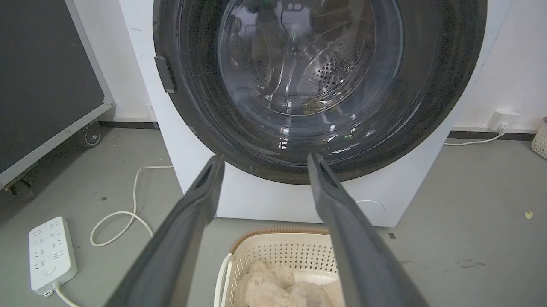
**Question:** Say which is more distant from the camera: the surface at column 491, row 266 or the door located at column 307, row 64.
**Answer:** the surface at column 491, row 266

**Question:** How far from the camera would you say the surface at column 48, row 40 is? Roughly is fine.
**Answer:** approximately 70cm

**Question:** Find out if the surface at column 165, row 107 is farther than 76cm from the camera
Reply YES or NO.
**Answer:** NO

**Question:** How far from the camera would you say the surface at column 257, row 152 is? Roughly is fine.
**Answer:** approximately 43cm

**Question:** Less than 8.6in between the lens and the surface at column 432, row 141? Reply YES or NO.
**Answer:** NO

